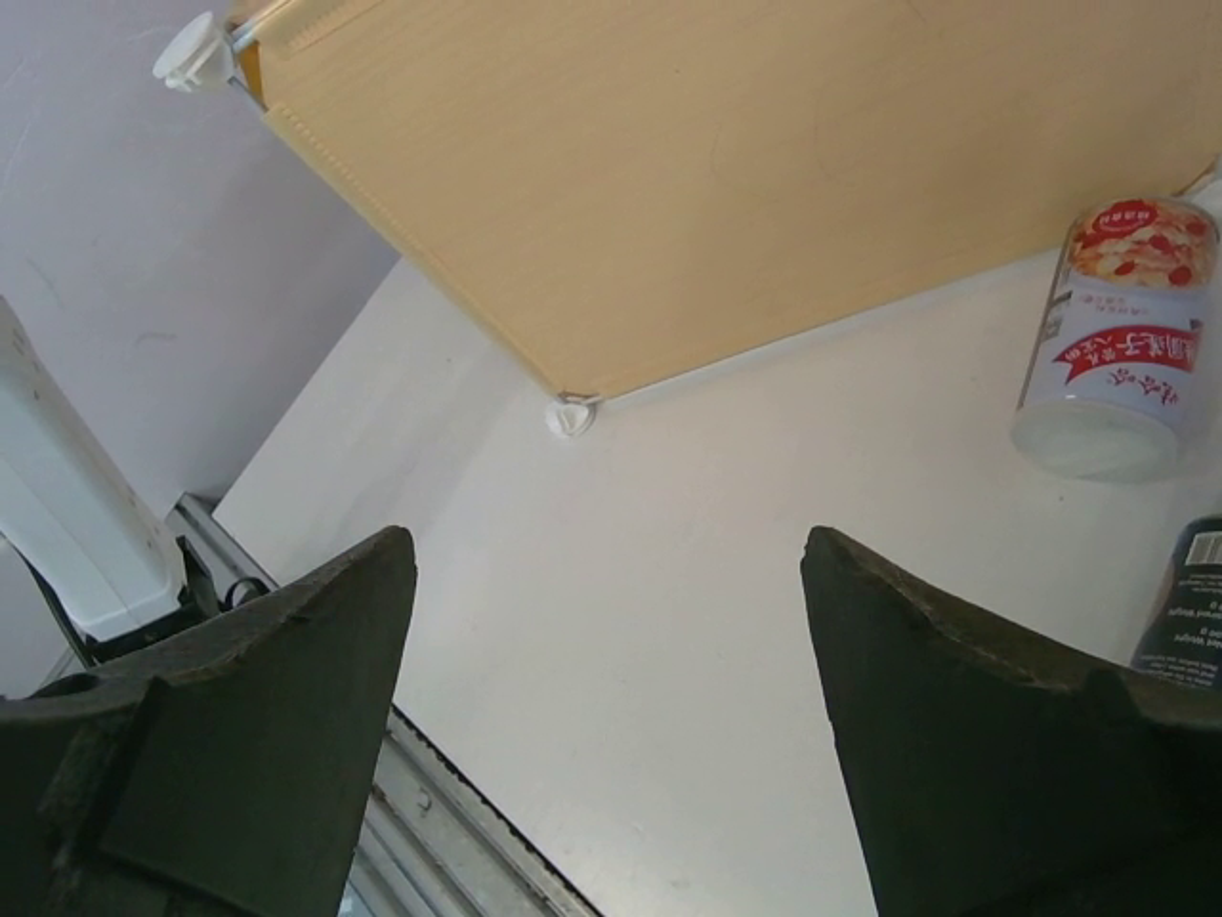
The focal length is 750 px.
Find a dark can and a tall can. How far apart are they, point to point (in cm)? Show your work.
Dark can: at (1180, 644), depth ≈ 26.0 cm
Tall can: at (1114, 358), depth ≈ 31.7 cm
Offset in the image plane ≈ 11.0 cm
Depth offset = 31.7 − 26.0 = 5.7 cm
Total distance = √(offset in the image plane² + depth offset²) = √(11.0² + 5.7²) = 12.4 cm
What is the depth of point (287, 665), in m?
0.091
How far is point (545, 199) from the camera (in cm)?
38.1
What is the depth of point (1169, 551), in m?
0.330
